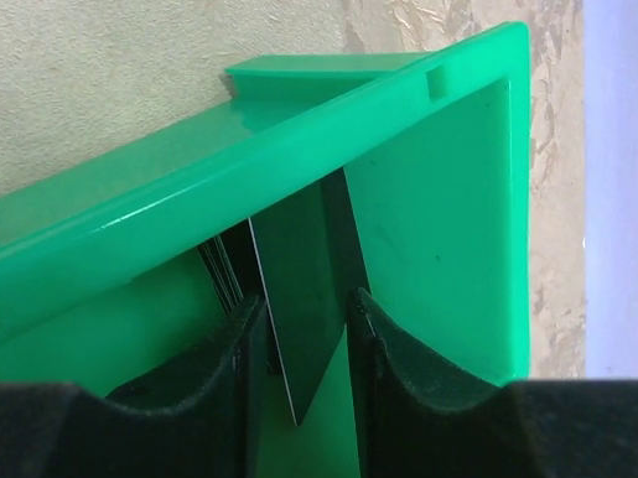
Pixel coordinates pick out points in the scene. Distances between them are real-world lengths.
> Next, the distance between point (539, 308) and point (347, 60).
Around 295mm.
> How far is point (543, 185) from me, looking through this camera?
Somewhere near 309mm.
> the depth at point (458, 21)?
Approximately 218mm.
